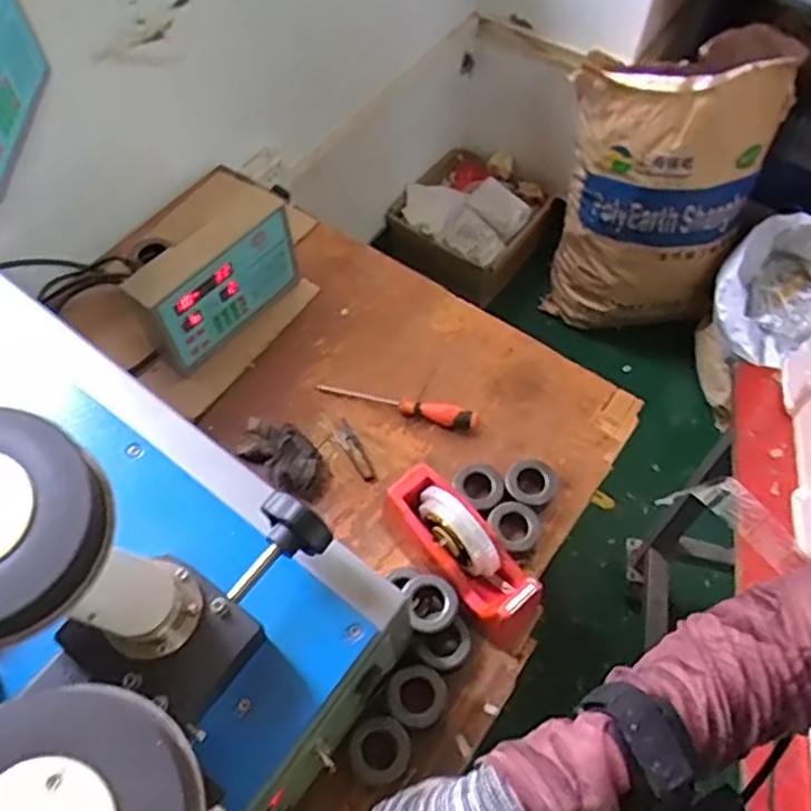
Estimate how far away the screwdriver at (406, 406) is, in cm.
92.8
